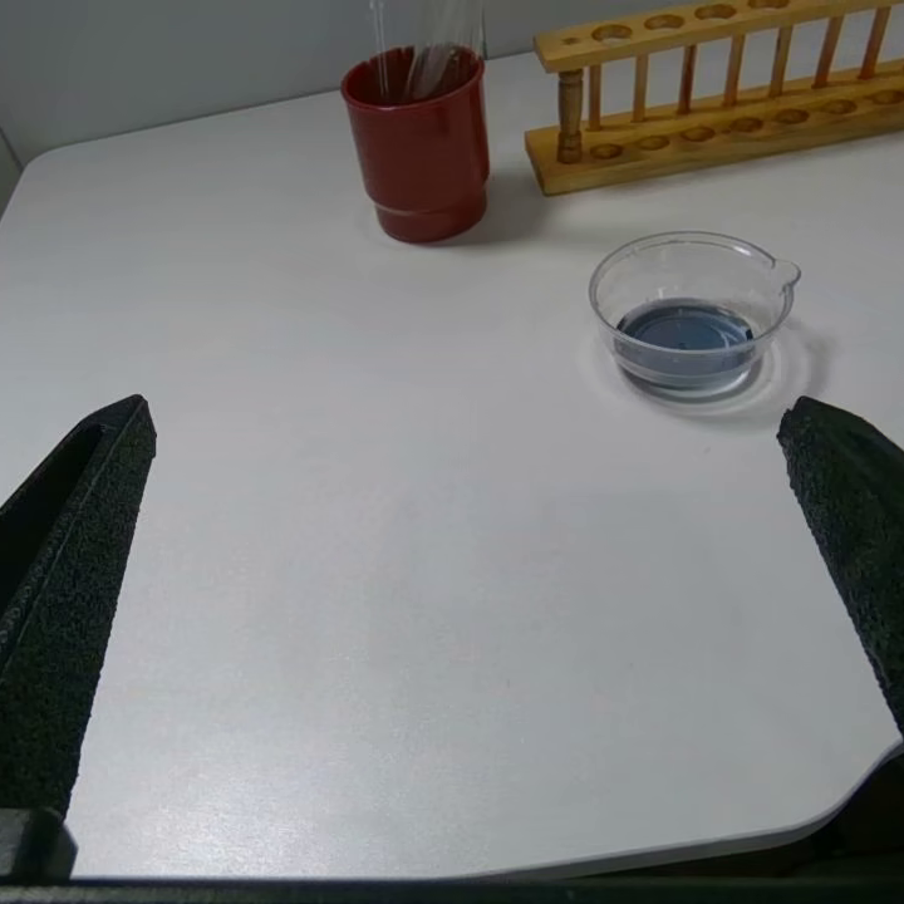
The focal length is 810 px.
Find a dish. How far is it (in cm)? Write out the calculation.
Location: (692, 250)
Opposite edges: (596, 268), (766, 347)
Apparent span = √((766 - 596)² + (347 - 268)²) = 187 px
Physical span ≈ 8.9 cm
Distance = focal length × physical span / apparent span = 810 × 8.9 / 187 = 38.6 cm
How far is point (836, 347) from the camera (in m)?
0.375
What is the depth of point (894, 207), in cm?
42.8
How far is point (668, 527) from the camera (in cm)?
32.6
